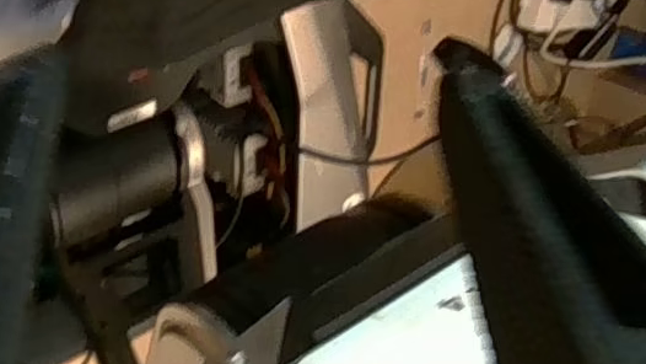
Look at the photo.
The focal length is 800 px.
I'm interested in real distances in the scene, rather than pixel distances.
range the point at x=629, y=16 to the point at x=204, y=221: 95.0 cm
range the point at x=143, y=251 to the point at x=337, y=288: 30.2 cm
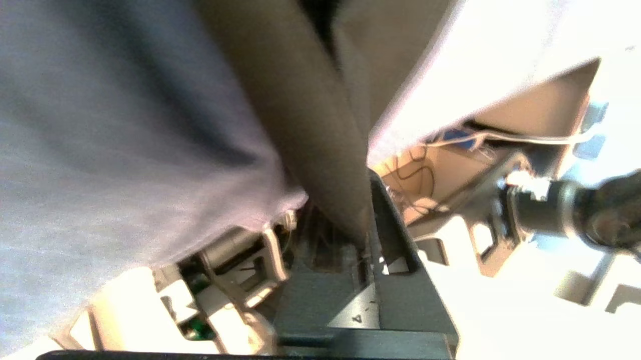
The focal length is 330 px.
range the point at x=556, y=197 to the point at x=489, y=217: 8.5 cm
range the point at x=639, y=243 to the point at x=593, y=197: 6.5 cm
